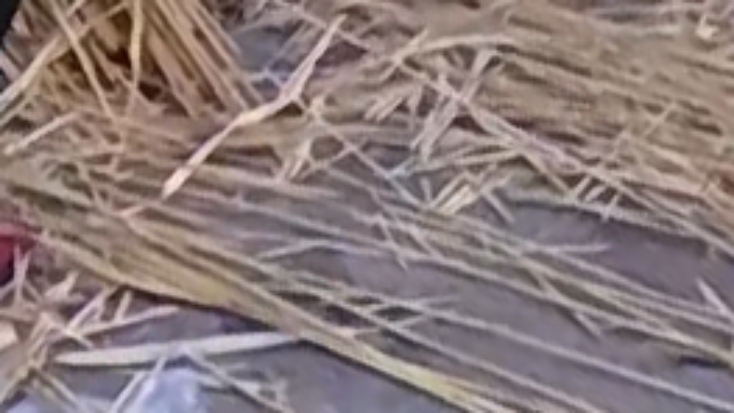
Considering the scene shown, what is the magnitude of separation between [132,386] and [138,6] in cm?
53.6

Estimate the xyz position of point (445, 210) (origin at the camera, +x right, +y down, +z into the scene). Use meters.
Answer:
(0.072, 0.004, 1.530)

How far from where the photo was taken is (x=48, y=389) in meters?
1.293

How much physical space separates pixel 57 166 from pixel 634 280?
0.565 m

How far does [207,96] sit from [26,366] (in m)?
0.450

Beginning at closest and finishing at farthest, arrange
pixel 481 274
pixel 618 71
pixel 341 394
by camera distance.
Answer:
pixel 341 394 → pixel 481 274 → pixel 618 71

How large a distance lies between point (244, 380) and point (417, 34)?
0.580 m

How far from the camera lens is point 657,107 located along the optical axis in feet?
5.394

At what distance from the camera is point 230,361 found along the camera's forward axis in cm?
134.6

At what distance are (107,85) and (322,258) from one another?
0.351 meters

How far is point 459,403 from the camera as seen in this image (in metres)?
1.319

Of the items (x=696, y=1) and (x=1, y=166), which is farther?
(x=696, y=1)

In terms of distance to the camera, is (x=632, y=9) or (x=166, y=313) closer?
(x=166, y=313)

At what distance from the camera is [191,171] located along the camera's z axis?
5.154ft

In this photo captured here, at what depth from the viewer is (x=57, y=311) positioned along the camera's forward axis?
55.47 inches

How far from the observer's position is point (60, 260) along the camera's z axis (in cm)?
144.7

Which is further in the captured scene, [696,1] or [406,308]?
[696,1]

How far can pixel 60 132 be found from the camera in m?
1.629

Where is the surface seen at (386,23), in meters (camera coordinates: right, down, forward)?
(0.021, -0.201, 1.816)

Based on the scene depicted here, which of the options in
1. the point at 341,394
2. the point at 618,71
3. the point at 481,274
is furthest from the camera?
the point at 618,71

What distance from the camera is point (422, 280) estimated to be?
145.7 centimetres

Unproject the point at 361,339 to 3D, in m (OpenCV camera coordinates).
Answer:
(-0.005, 0.111, 1.378)

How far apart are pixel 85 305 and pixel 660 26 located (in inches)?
27.65
